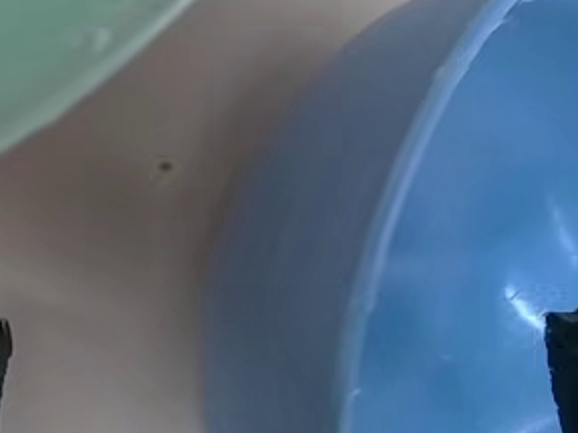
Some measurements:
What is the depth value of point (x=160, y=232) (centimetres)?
12.2 centimetres

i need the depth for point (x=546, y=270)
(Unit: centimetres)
18.0 centimetres

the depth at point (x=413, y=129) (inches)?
3.3 inches

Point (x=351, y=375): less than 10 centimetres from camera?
Yep

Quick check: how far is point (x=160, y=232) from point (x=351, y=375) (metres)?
0.050 metres

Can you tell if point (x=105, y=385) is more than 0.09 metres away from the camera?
Yep

